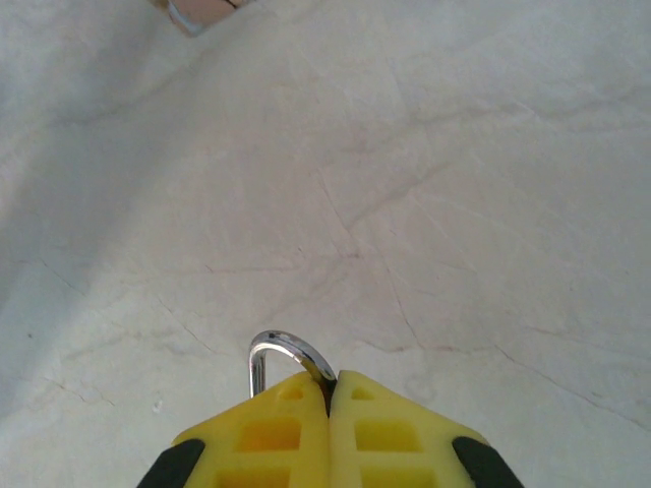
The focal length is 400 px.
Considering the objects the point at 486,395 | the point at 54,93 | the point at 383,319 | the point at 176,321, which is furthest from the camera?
the point at 54,93

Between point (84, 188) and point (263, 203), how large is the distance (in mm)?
164

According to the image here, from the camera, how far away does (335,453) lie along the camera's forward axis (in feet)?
0.20

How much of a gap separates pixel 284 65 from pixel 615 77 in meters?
0.18

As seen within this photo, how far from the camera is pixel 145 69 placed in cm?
30.9

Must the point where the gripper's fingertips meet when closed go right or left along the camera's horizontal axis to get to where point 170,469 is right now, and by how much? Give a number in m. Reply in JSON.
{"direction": "left", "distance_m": 0.023}

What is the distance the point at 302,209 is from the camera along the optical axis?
0.24 m

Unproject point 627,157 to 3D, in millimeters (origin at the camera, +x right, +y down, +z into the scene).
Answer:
(140, -40, 181)

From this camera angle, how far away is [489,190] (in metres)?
0.20

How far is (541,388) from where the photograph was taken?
0.583ft

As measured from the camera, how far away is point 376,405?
7.5 centimetres

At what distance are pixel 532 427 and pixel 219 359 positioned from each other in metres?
0.17

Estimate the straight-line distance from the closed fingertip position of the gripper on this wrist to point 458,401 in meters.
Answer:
0.12

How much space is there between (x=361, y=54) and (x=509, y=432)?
8.60 inches

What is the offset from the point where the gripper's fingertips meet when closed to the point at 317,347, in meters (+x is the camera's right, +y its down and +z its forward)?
(-0.003, 0.021, 0.127)

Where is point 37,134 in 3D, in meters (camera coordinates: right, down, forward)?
(-0.248, -0.097, 0.346)

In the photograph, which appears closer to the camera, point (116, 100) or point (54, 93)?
point (116, 100)

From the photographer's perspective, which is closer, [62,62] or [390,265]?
[390,265]

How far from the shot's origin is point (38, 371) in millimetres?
297

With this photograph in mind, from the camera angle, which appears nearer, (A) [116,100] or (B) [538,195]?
(B) [538,195]

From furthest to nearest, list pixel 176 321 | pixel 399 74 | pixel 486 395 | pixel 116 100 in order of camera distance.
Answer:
pixel 116 100 > pixel 176 321 > pixel 399 74 > pixel 486 395

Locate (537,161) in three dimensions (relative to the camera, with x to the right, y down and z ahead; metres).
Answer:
(0.106, -0.041, 0.195)

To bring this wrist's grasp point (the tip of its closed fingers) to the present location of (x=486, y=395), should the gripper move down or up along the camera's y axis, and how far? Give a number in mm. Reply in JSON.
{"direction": "down", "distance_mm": 35}

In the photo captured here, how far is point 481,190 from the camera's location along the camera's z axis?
0.663 feet

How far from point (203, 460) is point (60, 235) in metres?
0.32

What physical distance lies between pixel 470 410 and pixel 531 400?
27mm

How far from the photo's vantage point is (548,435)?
174 mm
